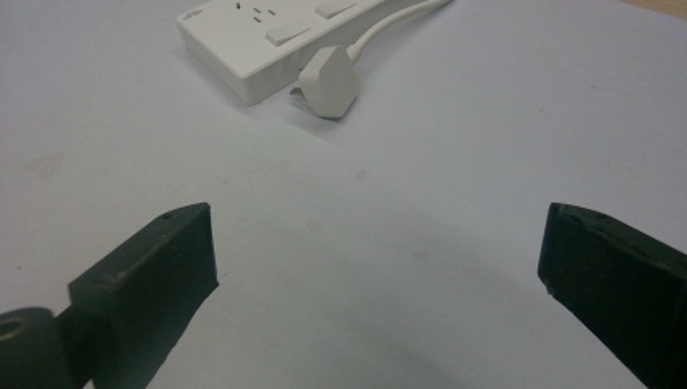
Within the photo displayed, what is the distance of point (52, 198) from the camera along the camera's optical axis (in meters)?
0.200

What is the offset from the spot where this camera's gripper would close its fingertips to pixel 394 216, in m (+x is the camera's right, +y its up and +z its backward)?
(0.020, -0.006, -0.084)

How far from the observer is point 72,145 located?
0.220 m

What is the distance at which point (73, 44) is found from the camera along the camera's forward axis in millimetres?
271

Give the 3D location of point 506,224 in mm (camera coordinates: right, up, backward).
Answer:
(90, -17, -194)

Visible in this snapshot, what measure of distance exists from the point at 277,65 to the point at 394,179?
0.107 meters

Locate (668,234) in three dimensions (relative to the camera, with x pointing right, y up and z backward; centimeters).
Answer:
(17.9, -2.2, -19.2)

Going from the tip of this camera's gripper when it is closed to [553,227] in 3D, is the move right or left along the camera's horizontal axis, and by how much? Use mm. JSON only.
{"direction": "right", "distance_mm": 43}

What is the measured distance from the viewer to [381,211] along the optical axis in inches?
7.78

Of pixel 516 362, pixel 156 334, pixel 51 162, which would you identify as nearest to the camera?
pixel 156 334

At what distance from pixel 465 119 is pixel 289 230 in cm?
13.7

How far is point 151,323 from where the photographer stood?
2.67 inches

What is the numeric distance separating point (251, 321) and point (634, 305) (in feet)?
0.478

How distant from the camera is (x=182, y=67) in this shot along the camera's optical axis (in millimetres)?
258

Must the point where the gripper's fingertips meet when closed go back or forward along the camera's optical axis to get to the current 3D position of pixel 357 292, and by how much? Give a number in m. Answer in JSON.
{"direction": "forward", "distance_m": 0.062}

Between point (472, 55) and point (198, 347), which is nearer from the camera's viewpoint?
point (198, 347)

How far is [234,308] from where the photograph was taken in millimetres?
169

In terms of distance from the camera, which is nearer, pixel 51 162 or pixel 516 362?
pixel 516 362

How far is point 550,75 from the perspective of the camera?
256mm

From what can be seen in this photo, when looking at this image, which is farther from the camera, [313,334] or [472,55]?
[472,55]

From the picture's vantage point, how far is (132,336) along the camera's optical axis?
63mm

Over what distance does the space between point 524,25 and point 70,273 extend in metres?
0.354

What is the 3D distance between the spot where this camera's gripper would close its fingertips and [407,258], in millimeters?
80

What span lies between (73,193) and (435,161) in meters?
0.213

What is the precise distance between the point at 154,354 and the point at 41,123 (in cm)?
24.0

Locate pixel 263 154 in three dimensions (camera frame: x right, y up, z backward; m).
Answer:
(-0.049, 0.024, -0.217)

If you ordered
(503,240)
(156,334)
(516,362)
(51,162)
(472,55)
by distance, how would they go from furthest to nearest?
(472,55) > (51,162) > (503,240) > (516,362) > (156,334)
